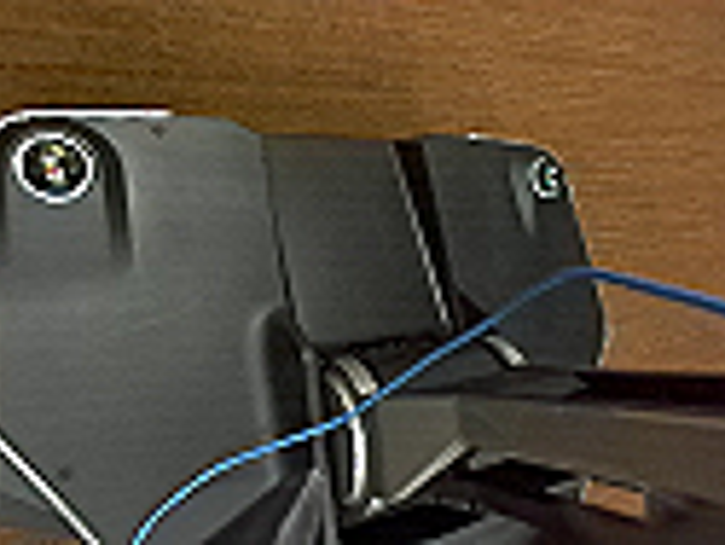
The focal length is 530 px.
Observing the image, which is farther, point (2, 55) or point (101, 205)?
point (2, 55)

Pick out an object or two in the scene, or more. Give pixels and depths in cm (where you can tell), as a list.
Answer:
- thin blue cable [490,321]
- round fitting [55,165]: 43.2 cm
- wood-grain floor [385,66]: 83.6 cm
- dark jointed bar [664,437]: 21.2 cm

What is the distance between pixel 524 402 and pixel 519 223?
1.282 ft

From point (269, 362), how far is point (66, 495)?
0.170m

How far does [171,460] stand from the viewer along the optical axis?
0.423m

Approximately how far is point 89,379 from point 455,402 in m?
0.281

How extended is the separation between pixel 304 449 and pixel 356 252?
0.726 feet

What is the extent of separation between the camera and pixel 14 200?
0.422 meters

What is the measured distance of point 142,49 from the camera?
734 mm

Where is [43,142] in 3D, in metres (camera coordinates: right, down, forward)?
(-0.250, -0.103, 0.431)

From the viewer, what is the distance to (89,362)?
422 millimetres

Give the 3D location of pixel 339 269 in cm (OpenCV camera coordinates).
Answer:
(-2.4, -0.3, 55.7)

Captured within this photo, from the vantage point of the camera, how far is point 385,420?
37.8cm

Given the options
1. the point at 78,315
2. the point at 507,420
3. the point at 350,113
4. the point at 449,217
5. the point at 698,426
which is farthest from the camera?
the point at 350,113

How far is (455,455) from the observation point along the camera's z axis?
0.340m

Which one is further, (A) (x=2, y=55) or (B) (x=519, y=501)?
(A) (x=2, y=55)

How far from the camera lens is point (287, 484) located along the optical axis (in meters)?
0.116

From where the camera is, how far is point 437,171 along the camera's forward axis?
24.01 inches
